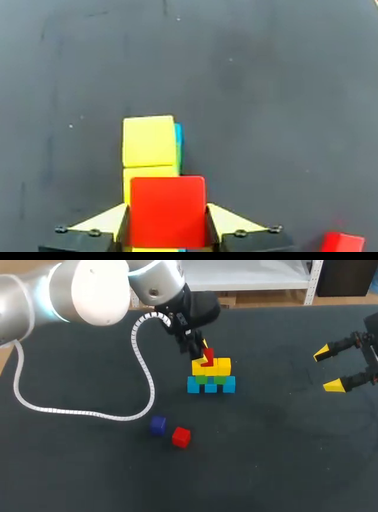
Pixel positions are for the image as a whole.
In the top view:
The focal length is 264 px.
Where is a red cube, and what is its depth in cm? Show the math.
Location: (167, 211)
Edge pixels: (129, 213), (207, 213)
Size in pixels = 207 − 129 = 78 px
Physical size ≈ 3.1 cm
Distance from the camera = focal length × physical size ÷ size in pixels = 264 × 3.1 ÷ 78 = 10.5 cm
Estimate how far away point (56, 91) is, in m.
0.276
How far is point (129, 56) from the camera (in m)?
0.285
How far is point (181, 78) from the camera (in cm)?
27.0
